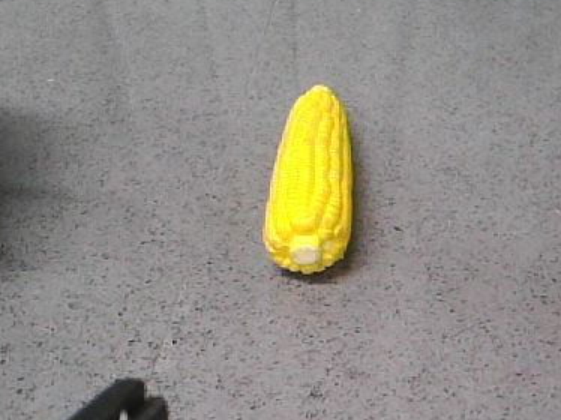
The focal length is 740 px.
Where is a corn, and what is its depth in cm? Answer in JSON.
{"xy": [306, 230], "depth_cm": 40.3}
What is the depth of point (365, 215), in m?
0.47
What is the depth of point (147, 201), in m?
0.48
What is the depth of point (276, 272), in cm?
43.2
